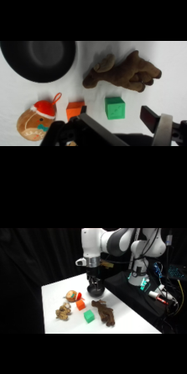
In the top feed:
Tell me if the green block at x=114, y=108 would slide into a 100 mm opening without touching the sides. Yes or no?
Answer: yes
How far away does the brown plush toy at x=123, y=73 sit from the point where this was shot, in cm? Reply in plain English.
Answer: The camera sees the brown plush toy at x=123, y=73 at a depth of 27.9 cm.
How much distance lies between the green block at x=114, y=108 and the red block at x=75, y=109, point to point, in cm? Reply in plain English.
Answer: The distance from the green block at x=114, y=108 to the red block at x=75, y=109 is 12.2 cm.
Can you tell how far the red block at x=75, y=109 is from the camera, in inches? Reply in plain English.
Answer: The red block at x=75, y=109 lies at roughly 12.2 in from the camera.
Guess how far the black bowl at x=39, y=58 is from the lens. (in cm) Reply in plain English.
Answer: Measured from the camera, the black bowl at x=39, y=58 is 30.0 cm away.
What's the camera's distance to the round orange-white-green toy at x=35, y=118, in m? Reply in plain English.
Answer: From the lens, the round orange-white-green toy at x=35, y=118 is about 0.288 m away.
